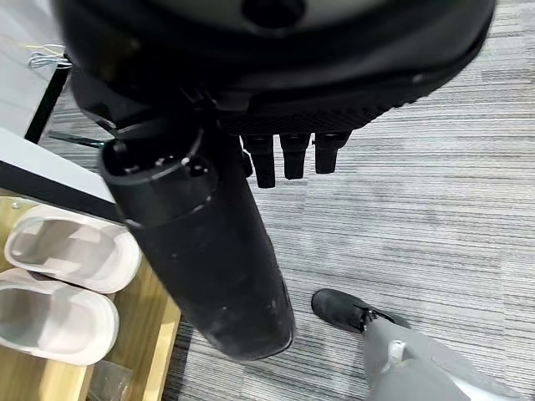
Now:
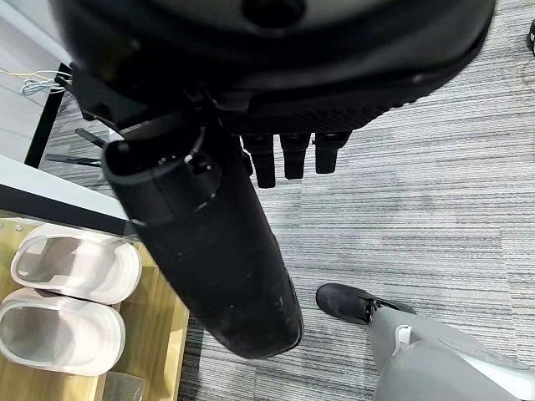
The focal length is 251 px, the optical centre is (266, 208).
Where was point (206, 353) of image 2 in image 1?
[194, 348]
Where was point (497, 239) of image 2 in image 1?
[497, 260]
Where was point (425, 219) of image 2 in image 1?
[428, 233]
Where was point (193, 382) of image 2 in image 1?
[179, 375]
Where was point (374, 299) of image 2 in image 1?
[370, 309]
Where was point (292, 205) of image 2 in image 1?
[294, 207]
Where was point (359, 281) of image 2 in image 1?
[356, 289]
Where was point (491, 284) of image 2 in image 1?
[486, 304]
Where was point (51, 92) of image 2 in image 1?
[58, 67]
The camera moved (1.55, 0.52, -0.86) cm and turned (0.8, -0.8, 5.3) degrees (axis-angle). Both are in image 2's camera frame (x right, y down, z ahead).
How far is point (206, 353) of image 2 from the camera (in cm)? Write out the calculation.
Same point in image 1: (194, 348)
Lens distortion: small
Without the rotation = (194, 348) rotated by (-0.8, 0.8, -5.3) degrees = (211, 358)
Parallax in x = 211 - 206 = 5 px, too small to triangulate
Depth by eye ≈ 61.9 cm
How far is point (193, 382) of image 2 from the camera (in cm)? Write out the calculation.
Same point in image 1: (179, 375)
Lens distortion: small
Without the rotation = (179, 375) rotated by (-0.8, 0.8, -5.3) degrees = (198, 387)
Parallax in x = 198 - 193 = 5 px, too small to triangulate
Depth by eye ≈ 60.8 cm
